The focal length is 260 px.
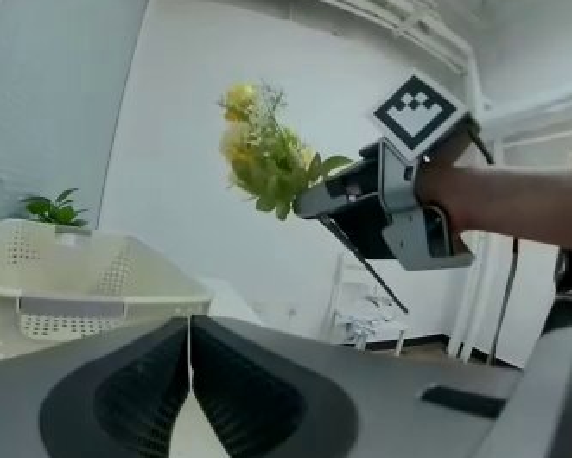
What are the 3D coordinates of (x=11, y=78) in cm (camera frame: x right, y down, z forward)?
(-53.0, -30.6, 27.4)

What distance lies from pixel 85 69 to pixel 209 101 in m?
0.98

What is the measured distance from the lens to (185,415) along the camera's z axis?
23.6cm

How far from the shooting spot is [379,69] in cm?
220.1

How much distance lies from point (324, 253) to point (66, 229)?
1.76m

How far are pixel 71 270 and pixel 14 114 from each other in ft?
1.25

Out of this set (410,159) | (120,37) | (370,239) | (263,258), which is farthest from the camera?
(263,258)

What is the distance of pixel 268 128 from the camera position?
0.987 ft

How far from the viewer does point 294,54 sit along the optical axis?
181.9cm

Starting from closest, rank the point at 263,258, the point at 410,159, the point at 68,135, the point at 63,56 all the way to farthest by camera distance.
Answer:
1. the point at 410,159
2. the point at 63,56
3. the point at 68,135
4. the point at 263,258

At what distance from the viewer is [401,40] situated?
92.98 inches

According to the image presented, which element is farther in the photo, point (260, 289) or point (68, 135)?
point (260, 289)

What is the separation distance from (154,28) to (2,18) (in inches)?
60.49

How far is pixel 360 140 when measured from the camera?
6.869 feet

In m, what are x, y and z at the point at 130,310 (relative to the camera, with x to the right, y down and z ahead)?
(-0.108, 0.063, 0.164)

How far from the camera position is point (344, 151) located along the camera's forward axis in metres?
2.03

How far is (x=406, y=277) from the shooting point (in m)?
2.37

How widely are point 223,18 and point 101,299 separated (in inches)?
85.04

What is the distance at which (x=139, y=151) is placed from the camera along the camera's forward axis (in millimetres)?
1313

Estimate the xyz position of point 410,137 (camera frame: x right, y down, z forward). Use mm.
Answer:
(104, -70, 210)

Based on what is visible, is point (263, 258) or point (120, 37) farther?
point (263, 258)

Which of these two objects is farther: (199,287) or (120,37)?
(120,37)

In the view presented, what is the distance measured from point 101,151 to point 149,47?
0.91 metres
